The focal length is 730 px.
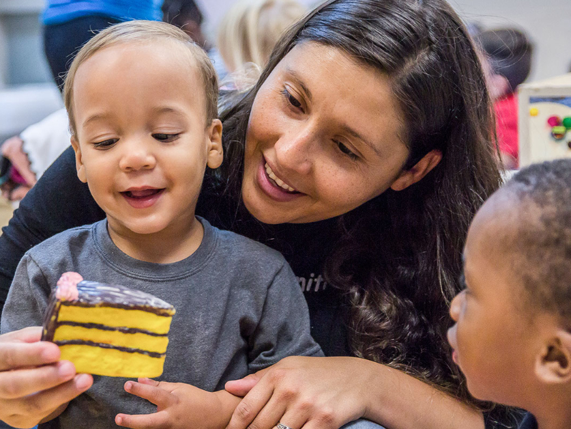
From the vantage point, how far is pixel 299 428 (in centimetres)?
112

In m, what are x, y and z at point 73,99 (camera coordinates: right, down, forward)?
(-0.34, -0.19, 1.16)

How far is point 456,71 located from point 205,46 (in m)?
0.76

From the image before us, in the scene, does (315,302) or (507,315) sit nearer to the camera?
(507,315)

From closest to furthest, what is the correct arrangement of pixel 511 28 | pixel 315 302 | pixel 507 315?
pixel 507 315 < pixel 315 302 < pixel 511 28

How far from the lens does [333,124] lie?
1243 millimetres

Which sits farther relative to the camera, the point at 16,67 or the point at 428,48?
the point at 16,67

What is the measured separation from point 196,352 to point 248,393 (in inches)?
4.0

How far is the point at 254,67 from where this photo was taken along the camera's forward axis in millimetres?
1825

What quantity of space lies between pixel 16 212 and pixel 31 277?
0.93ft

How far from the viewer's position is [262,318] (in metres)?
1.20

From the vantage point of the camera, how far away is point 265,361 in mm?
1189

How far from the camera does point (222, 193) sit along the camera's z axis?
4.79 ft

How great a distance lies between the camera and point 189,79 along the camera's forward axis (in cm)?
115

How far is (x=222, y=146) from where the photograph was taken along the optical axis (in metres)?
1.30

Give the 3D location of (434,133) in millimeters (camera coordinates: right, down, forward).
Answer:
(275, -150, 1364)

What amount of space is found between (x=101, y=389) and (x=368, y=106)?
2.07ft

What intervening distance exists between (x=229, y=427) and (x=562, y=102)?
1355mm

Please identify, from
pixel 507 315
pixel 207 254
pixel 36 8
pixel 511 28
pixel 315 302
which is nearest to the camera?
pixel 507 315

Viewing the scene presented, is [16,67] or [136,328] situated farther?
[16,67]

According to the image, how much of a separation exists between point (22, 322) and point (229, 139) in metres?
0.56

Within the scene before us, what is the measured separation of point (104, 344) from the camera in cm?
94

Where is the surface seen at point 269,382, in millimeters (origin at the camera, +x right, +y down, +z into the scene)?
(-26, 260, 1124)
